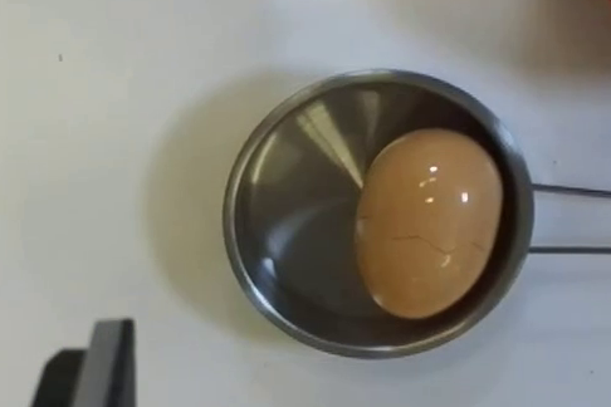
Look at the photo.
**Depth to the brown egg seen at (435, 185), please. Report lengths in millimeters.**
279

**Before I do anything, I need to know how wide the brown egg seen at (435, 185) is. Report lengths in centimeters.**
4.3

